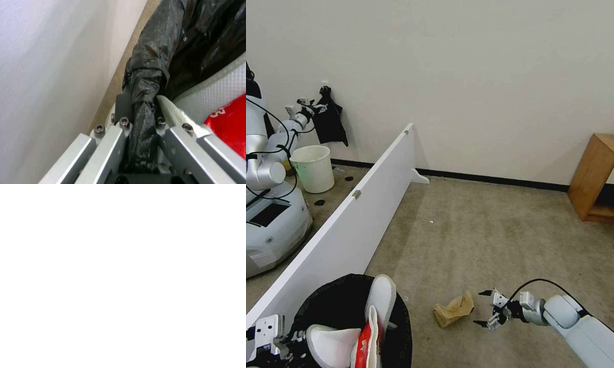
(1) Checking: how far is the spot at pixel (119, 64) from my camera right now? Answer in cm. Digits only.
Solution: 54.7
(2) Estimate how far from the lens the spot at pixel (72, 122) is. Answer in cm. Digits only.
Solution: 36.2
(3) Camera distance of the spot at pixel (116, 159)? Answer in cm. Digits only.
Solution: 8.1
